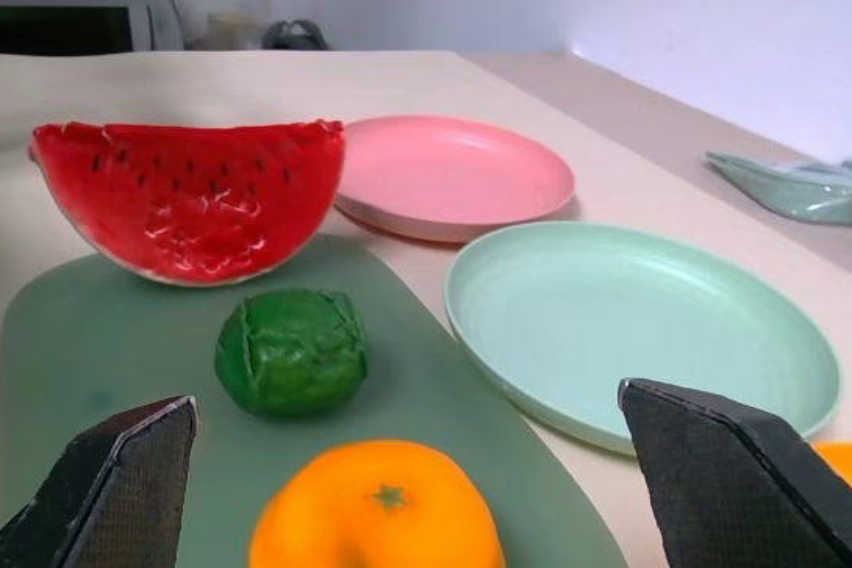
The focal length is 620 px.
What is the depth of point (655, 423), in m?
0.091
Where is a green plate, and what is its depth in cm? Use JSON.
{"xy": [566, 309], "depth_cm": 34.5}
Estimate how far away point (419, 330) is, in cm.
31.9
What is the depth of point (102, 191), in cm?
29.1
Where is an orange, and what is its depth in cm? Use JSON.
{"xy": [379, 564], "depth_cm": 15.7}
